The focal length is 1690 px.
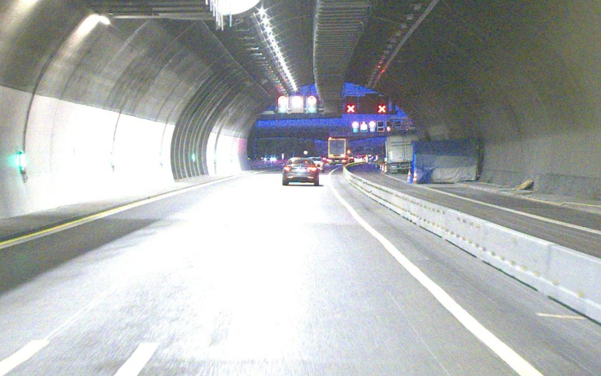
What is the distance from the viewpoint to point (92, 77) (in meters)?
48.1

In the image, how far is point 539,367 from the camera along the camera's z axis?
1247 cm

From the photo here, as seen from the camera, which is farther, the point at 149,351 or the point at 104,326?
the point at 104,326

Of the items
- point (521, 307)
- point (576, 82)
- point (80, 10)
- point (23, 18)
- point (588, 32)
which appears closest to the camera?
point (521, 307)

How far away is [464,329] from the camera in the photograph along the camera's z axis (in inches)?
603

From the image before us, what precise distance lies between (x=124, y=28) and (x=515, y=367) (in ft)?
117

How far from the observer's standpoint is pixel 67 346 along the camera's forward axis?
13834mm

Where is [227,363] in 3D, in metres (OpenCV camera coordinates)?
(-0.55, 1.31, 12.72)

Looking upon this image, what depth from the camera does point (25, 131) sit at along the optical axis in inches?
1579

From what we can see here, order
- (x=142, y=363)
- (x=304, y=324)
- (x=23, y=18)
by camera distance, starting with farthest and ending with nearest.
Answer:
(x=23, y=18)
(x=304, y=324)
(x=142, y=363)

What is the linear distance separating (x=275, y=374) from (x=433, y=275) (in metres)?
9.65

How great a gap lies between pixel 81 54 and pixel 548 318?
29.2 metres

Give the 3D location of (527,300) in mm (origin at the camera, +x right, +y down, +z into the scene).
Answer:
(2439, 1200, 18203)

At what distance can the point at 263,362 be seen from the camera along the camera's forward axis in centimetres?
1278

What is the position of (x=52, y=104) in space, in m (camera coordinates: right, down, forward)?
(-6.35, -2.11, 43.29)

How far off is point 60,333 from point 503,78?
63.5 meters

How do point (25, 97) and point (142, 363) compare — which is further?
point (25, 97)

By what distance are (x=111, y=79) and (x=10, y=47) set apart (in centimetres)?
1733

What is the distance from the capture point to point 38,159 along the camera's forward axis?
4215 centimetres

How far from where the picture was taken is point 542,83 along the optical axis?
67.8 meters

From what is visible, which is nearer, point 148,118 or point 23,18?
point 23,18

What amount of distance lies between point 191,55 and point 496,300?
50.0m

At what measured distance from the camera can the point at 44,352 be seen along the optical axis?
43.9 feet
